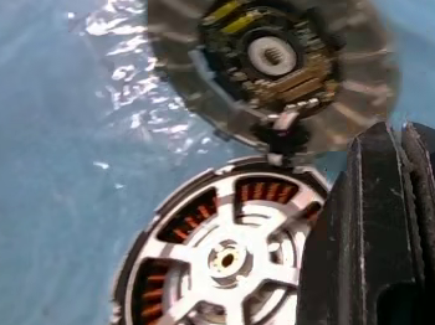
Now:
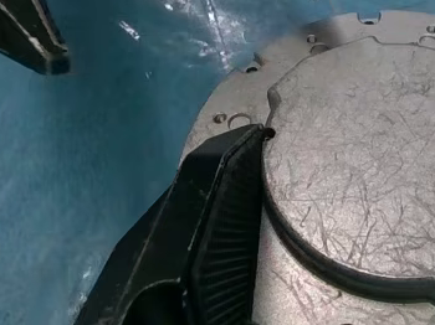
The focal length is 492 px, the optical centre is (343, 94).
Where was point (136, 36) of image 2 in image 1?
[106, 166]
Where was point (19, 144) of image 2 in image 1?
[51, 257]
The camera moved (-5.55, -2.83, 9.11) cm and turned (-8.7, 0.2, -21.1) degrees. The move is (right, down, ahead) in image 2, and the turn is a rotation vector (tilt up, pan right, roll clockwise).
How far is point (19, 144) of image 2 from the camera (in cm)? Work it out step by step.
Same point in image 1: (51, 257)
Lens distortion: too large to triangulate
Estimated depth ~ 15.0 cm
